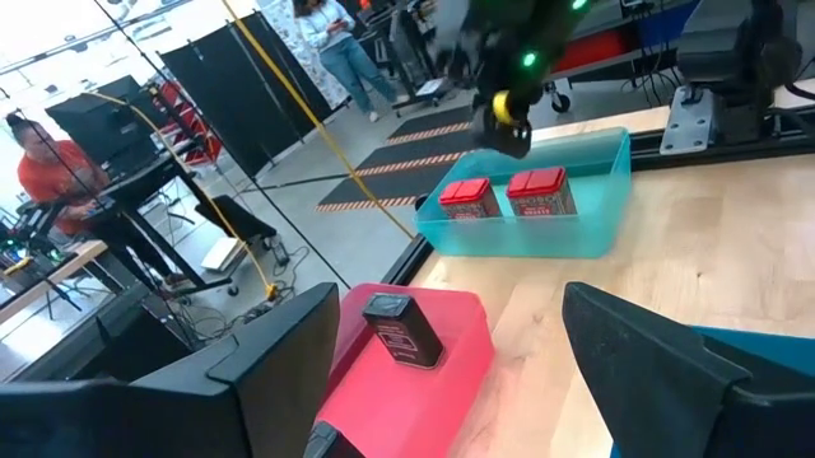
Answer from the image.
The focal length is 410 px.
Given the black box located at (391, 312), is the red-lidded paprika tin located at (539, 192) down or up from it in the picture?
up

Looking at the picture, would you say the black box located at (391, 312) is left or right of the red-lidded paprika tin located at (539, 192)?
left

